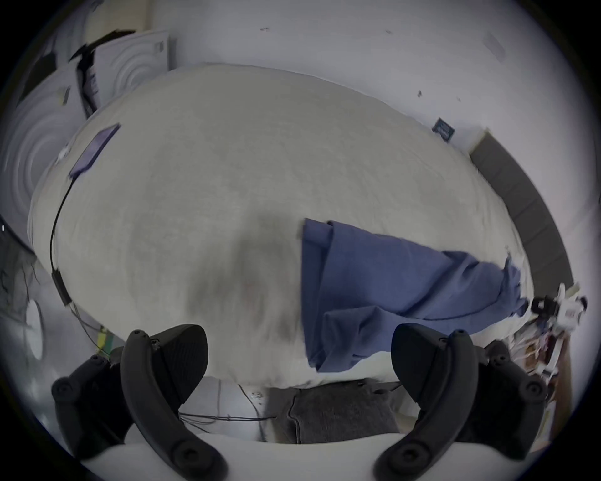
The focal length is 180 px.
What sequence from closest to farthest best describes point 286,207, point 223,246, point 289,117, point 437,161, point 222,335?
1. point 222,335
2. point 223,246
3. point 286,207
4. point 289,117
5. point 437,161

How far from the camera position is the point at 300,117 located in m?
0.31

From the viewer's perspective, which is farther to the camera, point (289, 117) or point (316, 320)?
point (289, 117)

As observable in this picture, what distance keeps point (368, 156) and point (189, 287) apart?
36.0 cm

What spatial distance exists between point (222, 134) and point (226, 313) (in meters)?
0.25

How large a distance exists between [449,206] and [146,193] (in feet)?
1.99

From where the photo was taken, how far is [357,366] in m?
0.17

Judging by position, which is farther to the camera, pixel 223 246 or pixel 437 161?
pixel 437 161

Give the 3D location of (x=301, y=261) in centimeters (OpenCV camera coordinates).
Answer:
(0.1, 2.1, 18.6)

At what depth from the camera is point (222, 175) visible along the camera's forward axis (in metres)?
0.20

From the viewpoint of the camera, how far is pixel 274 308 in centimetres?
16.3

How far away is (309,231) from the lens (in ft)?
0.64

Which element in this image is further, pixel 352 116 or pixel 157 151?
pixel 352 116

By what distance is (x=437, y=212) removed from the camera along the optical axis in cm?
30.7

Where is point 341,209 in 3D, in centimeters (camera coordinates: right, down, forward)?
(5.3, -4.1, 22.3)

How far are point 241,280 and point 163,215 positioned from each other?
0.12 metres

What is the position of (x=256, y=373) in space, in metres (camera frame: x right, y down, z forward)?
(-0.042, 0.126, 0.136)

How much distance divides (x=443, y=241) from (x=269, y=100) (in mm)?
479

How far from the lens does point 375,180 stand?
27.5 cm

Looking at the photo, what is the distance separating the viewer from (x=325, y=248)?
19.5cm

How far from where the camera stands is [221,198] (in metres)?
0.19

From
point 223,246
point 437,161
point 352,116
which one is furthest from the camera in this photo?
point 437,161

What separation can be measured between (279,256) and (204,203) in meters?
0.10
